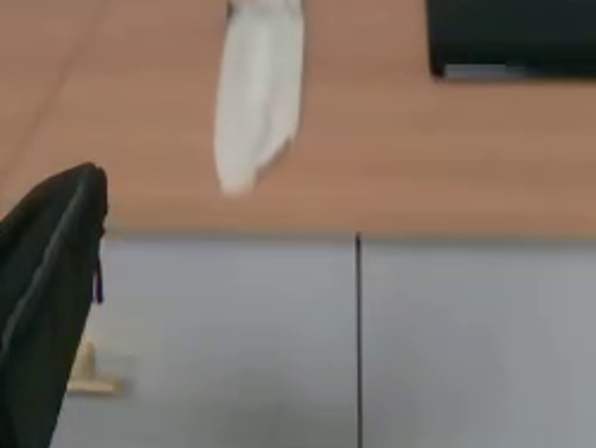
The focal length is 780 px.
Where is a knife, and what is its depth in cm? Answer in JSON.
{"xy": [263, 53], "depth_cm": 37.8}
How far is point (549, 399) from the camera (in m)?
0.42
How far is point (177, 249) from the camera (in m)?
0.33
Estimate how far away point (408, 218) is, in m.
0.32
